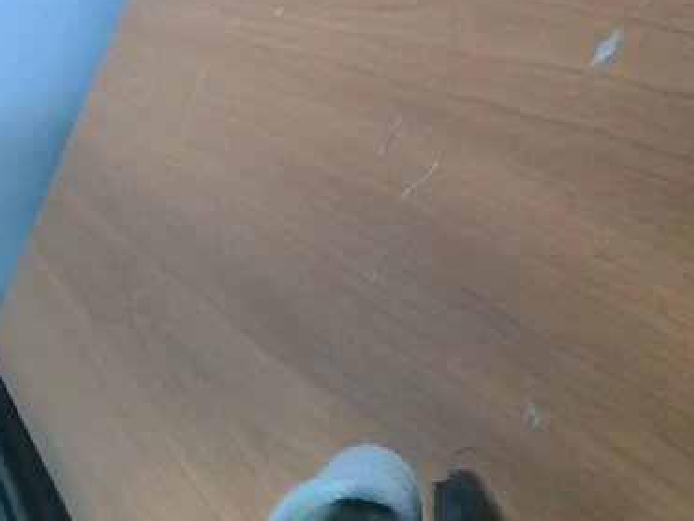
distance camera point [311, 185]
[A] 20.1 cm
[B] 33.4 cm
B
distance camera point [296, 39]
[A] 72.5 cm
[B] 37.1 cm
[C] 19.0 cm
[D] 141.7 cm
B
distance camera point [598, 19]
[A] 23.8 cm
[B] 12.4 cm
A
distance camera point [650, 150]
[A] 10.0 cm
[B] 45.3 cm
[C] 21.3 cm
C
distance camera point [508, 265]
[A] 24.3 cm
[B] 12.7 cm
A
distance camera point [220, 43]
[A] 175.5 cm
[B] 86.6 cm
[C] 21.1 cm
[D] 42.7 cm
D
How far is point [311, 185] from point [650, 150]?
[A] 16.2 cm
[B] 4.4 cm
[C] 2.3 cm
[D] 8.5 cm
A
